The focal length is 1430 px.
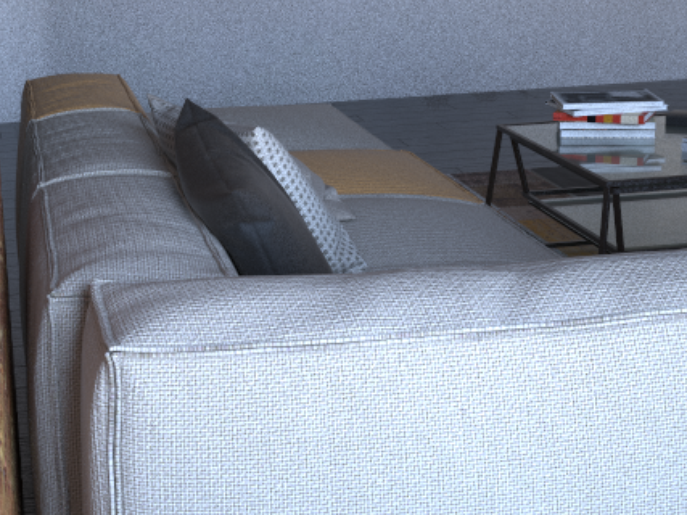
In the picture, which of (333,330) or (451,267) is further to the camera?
(451,267)

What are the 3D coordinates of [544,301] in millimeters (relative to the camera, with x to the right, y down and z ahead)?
(243, 53, 1791)

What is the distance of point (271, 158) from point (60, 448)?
2.50 ft

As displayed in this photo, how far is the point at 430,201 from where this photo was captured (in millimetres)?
3318

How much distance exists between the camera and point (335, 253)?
2.65m

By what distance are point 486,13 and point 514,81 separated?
1.21 feet

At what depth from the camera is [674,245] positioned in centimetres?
368

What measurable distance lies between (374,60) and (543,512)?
5.36 metres

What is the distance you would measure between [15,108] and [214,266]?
15.9 feet

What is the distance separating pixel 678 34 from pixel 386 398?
19.5 ft

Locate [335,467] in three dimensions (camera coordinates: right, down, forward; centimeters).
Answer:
(-1, 24, 169)

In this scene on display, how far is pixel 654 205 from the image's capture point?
13.4 feet

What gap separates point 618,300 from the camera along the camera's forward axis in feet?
5.92

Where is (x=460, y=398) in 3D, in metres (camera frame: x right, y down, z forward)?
(0.14, 0.16, 1.72)

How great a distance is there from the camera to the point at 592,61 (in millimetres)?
7227

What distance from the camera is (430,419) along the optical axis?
67.5 inches

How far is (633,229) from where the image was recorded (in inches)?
151

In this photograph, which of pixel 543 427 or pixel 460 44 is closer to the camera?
pixel 543 427

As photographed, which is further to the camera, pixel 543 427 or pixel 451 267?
pixel 451 267

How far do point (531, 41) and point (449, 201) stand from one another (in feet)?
12.8

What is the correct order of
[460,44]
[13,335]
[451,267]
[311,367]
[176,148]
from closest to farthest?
[311,367], [451,267], [176,148], [13,335], [460,44]

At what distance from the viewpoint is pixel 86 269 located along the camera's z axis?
1937 millimetres

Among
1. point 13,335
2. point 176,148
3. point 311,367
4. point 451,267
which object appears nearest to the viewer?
point 311,367
